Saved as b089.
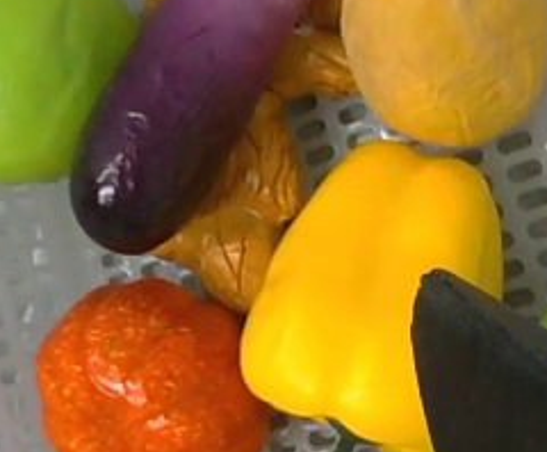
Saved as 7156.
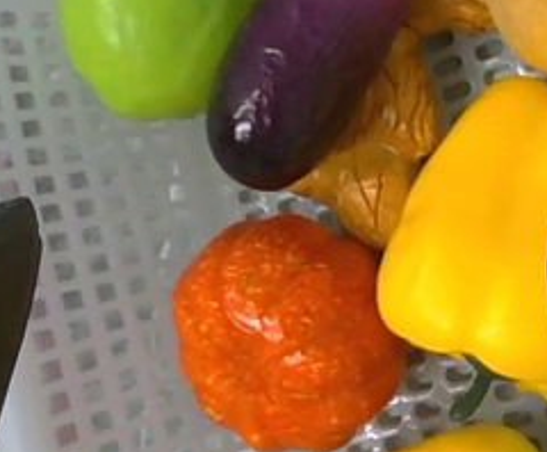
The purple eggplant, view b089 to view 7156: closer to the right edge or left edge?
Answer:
right edge
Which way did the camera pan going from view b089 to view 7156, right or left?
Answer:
left
